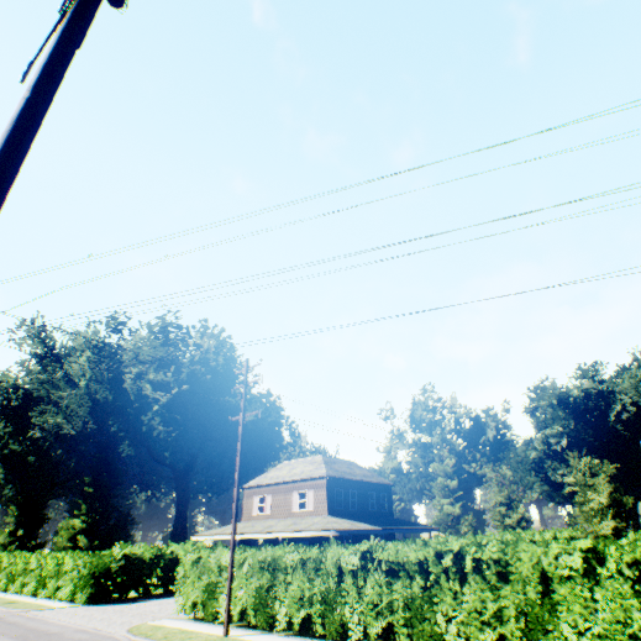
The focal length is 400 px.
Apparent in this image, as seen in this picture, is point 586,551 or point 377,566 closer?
point 586,551

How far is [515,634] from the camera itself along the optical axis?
10581 millimetres

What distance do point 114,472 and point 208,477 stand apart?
524 inches

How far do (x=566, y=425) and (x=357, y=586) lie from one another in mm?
45645

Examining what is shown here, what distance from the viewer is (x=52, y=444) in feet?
208

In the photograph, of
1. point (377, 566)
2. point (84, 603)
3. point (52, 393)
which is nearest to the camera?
point (377, 566)

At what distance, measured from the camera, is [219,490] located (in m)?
60.1

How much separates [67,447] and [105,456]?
11.0m

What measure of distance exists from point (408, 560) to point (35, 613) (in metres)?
23.9

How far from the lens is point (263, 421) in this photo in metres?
53.9

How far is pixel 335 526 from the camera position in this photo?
88.8 ft

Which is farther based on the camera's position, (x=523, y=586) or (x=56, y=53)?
(x=523, y=586)

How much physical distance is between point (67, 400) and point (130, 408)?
34.5 ft

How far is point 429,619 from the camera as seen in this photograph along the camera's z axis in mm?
13574

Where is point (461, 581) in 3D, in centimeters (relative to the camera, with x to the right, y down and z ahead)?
(456, 845, 1230)

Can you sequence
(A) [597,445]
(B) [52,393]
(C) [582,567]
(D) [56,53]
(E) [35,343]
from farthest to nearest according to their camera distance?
(E) [35,343], (B) [52,393], (A) [597,445], (C) [582,567], (D) [56,53]

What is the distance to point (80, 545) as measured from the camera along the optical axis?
52.3m

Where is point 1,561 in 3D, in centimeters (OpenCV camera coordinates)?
(-2850, 2177, 3581)

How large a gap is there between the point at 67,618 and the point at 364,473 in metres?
24.3

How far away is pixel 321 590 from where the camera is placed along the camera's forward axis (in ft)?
50.1

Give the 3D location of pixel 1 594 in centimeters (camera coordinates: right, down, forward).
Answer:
(-2576, 2238, 3228)

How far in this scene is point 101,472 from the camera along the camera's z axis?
57.5 m

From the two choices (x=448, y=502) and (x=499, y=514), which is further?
(x=448, y=502)
